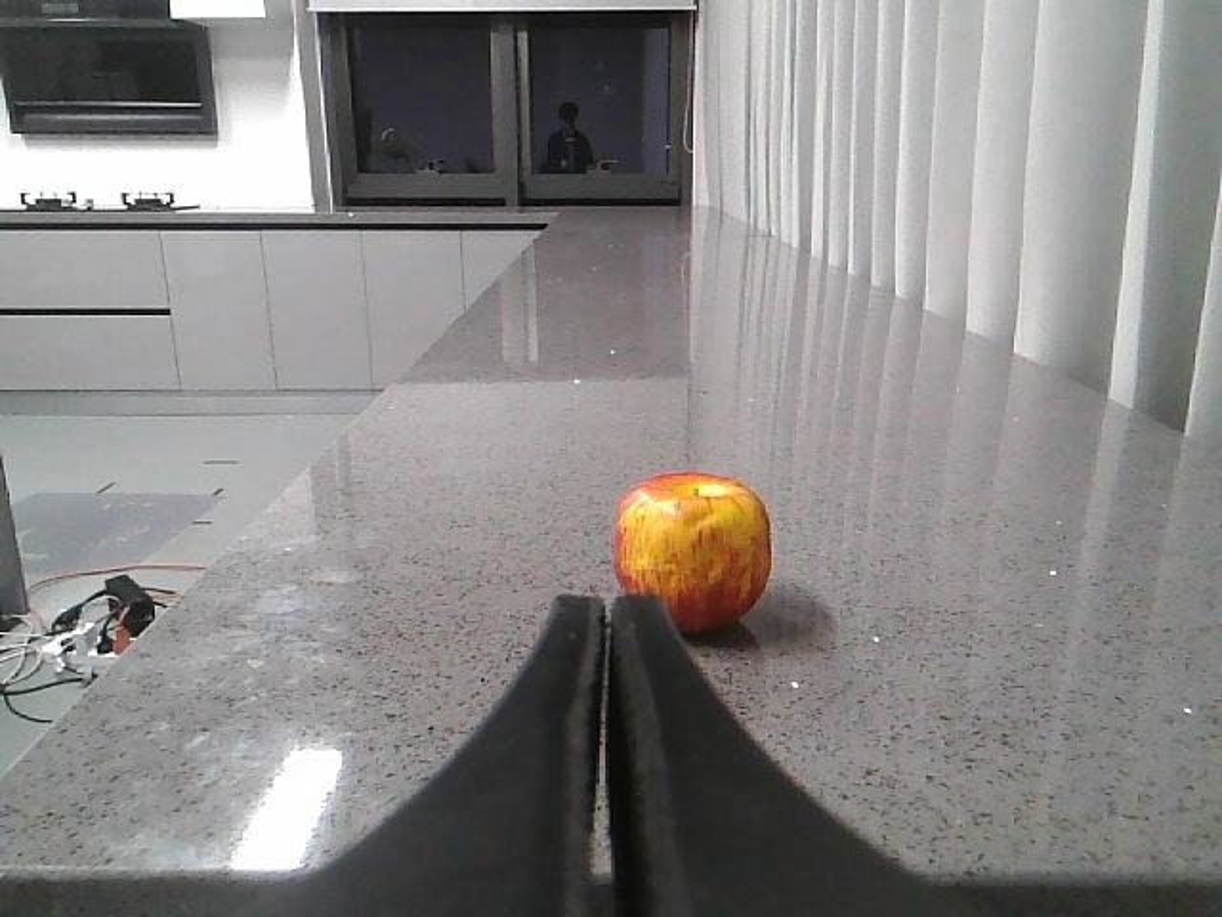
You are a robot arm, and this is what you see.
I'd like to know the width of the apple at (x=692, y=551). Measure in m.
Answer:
0.070 metres
